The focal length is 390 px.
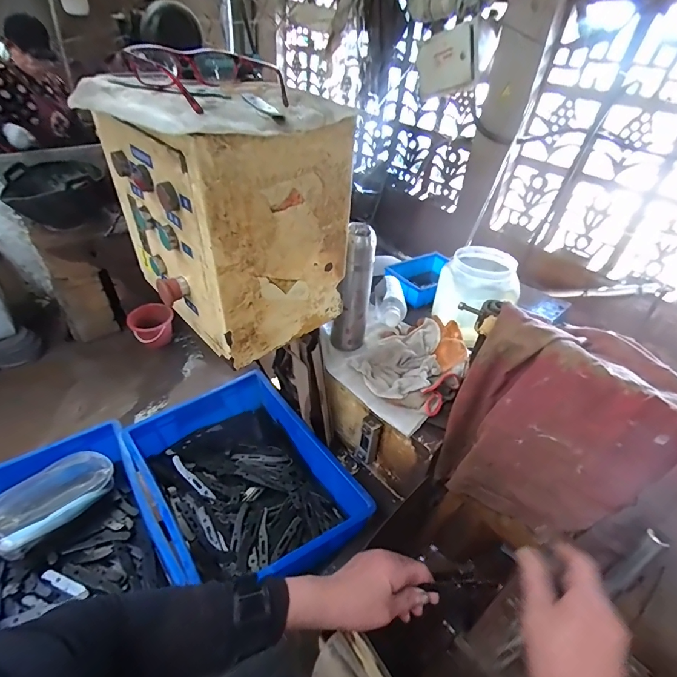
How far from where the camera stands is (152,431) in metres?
0.793

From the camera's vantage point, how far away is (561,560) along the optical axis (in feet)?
1.119

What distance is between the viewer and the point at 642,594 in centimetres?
39.9

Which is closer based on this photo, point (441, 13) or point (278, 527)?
point (278, 527)

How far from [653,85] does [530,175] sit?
60.4cm

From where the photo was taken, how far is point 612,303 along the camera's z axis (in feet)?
6.488

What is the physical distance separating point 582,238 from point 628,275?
0.987 ft

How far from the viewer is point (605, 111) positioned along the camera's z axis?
1.870m

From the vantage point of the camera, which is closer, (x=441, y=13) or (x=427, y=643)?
(x=427, y=643)

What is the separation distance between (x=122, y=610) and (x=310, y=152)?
0.470 metres

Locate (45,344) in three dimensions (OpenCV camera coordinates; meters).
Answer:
(-1.406, 0.028, 1.867)

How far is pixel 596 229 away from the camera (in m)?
2.076

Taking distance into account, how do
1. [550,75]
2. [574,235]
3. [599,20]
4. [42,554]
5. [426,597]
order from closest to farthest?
[426,597] → [42,554] → [599,20] → [550,75] → [574,235]

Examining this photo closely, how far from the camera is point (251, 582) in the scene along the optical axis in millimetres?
387

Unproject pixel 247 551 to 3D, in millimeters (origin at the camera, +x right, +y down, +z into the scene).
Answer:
(-155, 366, 668)

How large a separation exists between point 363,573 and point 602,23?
2.414m

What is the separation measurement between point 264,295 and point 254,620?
0.341 meters

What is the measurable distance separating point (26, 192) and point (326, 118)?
1.862m

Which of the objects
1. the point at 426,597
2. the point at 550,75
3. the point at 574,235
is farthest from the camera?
the point at 574,235

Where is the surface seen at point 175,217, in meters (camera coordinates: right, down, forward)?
(-0.182, -0.135, 0.436)

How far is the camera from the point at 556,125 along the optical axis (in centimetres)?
202.7

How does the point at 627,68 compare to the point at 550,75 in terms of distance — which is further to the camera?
the point at 550,75

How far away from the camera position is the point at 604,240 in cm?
205.9
